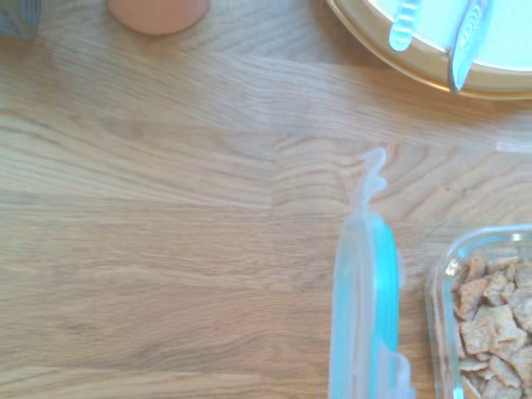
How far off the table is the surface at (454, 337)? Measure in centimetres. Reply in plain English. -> Measured up from the table, the surface at (454, 337) is at 3.6 centimeters.
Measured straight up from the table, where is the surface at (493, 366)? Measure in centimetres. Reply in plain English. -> Relative to the table, the height of the surface at (493, 366) is 2.7 centimeters.
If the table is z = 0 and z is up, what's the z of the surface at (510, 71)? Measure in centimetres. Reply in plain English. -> Measured up from the table, the surface at (510, 71) is at 4.5 centimeters.
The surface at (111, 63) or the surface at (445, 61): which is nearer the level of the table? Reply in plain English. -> Of the surface at (111, 63) and the surface at (445, 61), the surface at (111, 63) is lower.
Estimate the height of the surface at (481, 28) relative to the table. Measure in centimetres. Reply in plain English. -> Measured up from the table, the surface at (481, 28) is at 5.1 centimeters.
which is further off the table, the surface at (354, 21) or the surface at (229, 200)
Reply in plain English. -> Of the surface at (354, 21) and the surface at (229, 200), the surface at (354, 21) is higher.
